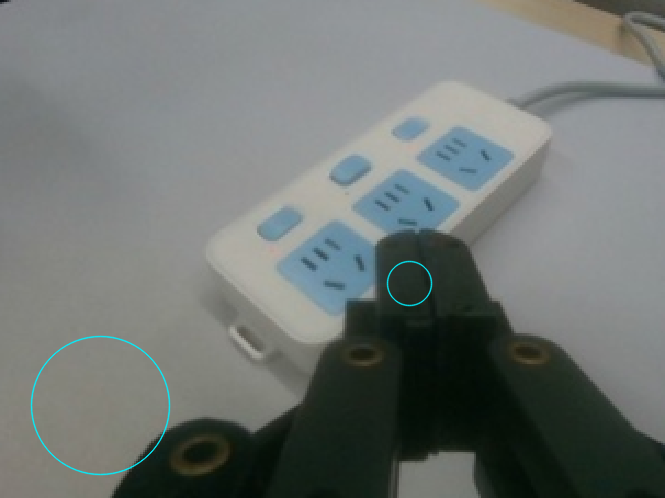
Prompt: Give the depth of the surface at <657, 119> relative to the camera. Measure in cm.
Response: About 28.0 cm.

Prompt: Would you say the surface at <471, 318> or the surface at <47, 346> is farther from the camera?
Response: It would be the surface at <47, 346>.

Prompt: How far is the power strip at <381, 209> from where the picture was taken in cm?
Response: Maybe 21.1 cm.

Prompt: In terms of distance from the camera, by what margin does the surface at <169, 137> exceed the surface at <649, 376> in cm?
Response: Around 11.1 cm, I think.

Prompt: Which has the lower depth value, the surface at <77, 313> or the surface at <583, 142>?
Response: I'd say the surface at <77, 313>.

